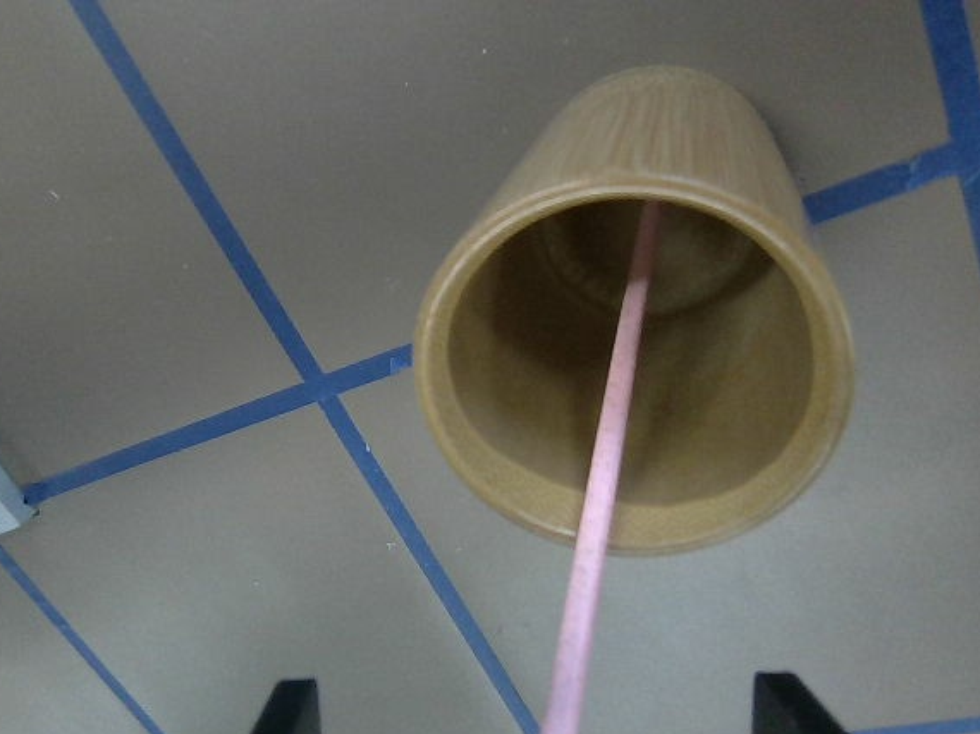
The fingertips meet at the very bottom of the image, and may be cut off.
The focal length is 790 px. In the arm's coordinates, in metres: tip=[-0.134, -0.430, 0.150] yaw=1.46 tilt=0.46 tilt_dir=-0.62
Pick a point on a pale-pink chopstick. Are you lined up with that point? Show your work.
Pale-pink chopstick: at (581, 602)
Spot straight below the gripper: (602, 380)
Error right in the image ≈ 0.008 m, after correcting for the viewing angle (in raw pixels, the point is left of the landing spot)
Error up in the image ≈ 0.020 m, after correcting for the viewing angle (in raw pixels, the point is below the landing spot)
Image right, in the arm's axes = (cos(yaw), sin(yaw)) = (cos(1.46), sin(1.46)) = (0.111, 0.994)
Image up, in the arm's axes = (-sin(yaw), cos(yaw)) = (-0.994, 0.111)
Move = error right × image right + error up × image up = 0.008 × (0.111, 0.994) + 0.020 × (-0.994, 0.111) = (-0.019, 0.010) m
New position = tip + move = (-0.134, -0.430) + (-0.019, 0.010) = (-0.153, -0.420) m
Length of the move = √((-0.019)² + 0.010²) = 0.021 m
Lined up (within 0.02 m)? 0.021 ≥ 0.02, so no
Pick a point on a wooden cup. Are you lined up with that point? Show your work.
Wooden cup: at (741, 394)
Spot straight below the gripper: (602, 380)
Error right in the image ≈ 0.039 m
Error up in the image ≈ 0.040 m
Image right, in the arm's axes = (cos(yaw), sin(yaw)) = (cos(1.46), sin(1.46)) = (0.111, 0.994)
Image up, in the arm's axes = (-sin(yaw), cos(yaw)) = (-0.994, 0.111)
Move = error right × image right + error up × image up = 0.039 × (0.111, 0.994) + 0.040 × (-0.994, 0.111) = (-0.035, 0.043) m
New position = tip + move = (-0.134, -0.430) + (-0.035, 0.043) = (-0.169, -0.387) m
Length of the move = √((-0.035)² + 0.043²) = 0.055 m
Lined up (within 0.02 m)? 0.055 ≥ 0.02, so no
